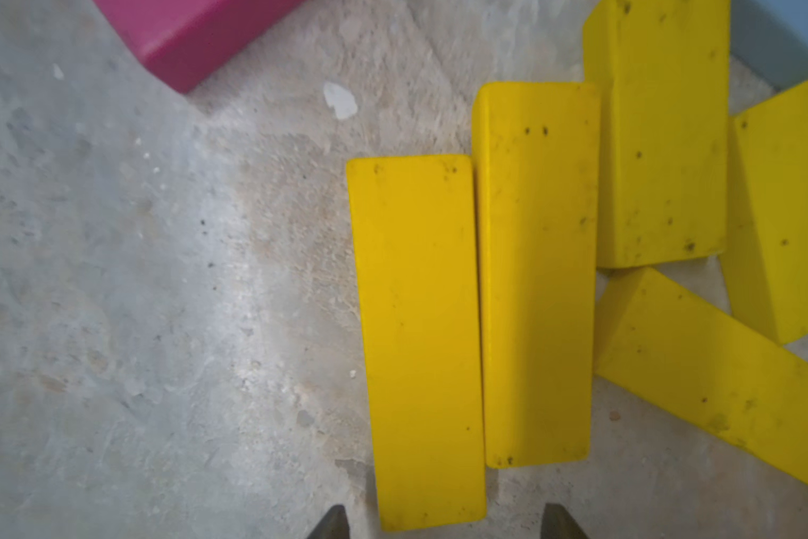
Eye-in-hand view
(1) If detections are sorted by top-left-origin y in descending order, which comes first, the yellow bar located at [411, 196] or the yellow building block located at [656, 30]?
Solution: The yellow bar.
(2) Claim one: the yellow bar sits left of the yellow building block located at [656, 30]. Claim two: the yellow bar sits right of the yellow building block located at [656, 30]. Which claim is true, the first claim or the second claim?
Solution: The first claim.
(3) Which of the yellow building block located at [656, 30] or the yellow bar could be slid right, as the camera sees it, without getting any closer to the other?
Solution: The yellow building block.
